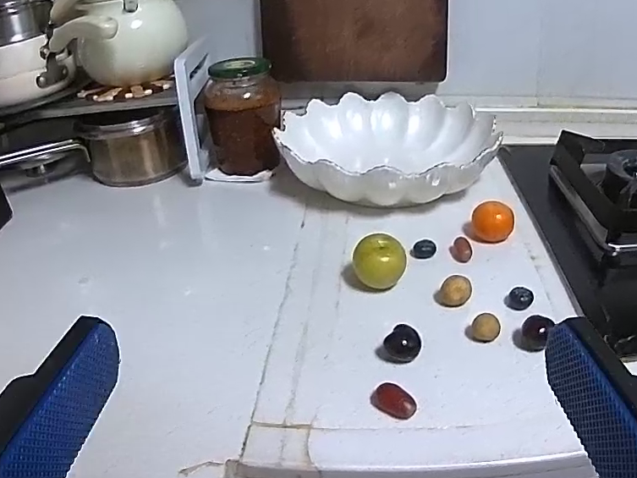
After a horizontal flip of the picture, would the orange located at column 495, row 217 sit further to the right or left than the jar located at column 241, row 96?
left

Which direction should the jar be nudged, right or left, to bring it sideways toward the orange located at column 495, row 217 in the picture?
right

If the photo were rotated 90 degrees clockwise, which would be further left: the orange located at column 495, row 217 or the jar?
the orange

